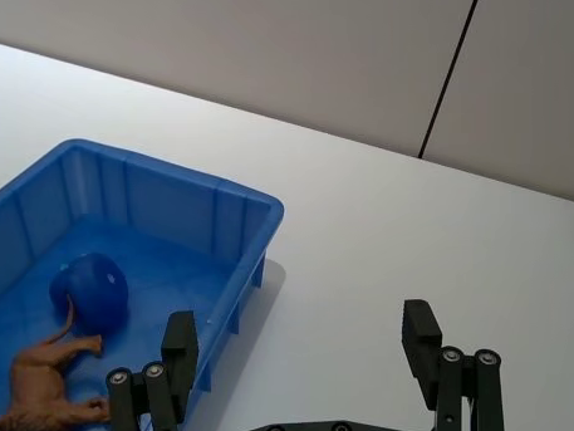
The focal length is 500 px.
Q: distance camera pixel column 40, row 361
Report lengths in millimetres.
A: ~296 millimetres
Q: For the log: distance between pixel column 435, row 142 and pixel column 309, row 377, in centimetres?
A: ~32.3 centimetres
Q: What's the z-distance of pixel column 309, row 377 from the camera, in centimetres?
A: ~33.8 centimetres
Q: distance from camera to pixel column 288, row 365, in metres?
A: ~0.343 metres
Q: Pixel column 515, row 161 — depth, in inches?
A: ~21.0 inches
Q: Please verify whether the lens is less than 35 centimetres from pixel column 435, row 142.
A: nope
